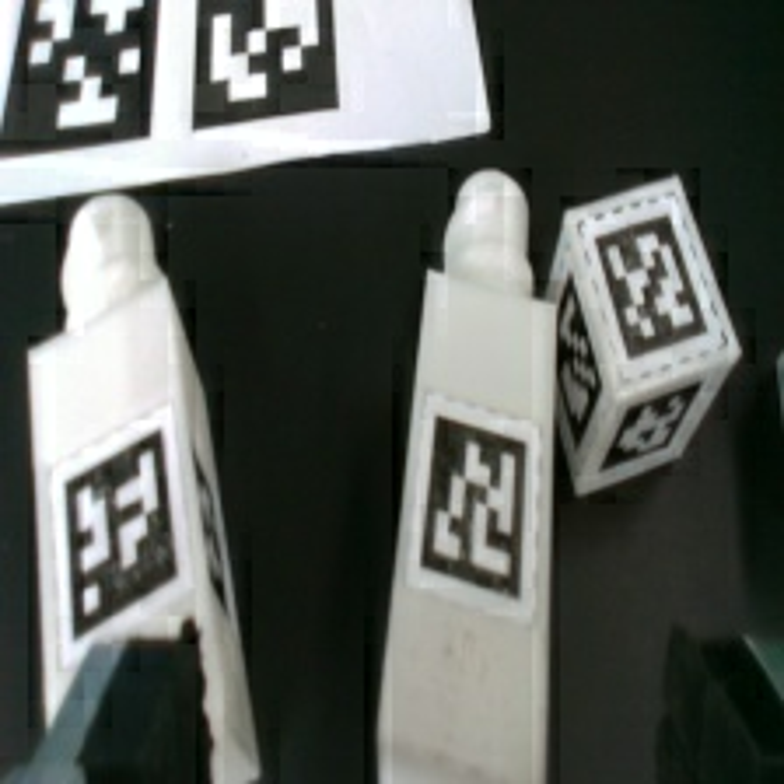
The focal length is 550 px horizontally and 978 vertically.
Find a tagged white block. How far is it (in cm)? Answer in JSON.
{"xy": [463, 698], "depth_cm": 10.2}
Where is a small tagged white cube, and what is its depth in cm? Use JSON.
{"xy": [645, 337], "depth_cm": 12.6}
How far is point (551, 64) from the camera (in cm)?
19.2
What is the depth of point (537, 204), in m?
0.175
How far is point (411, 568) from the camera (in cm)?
11.0
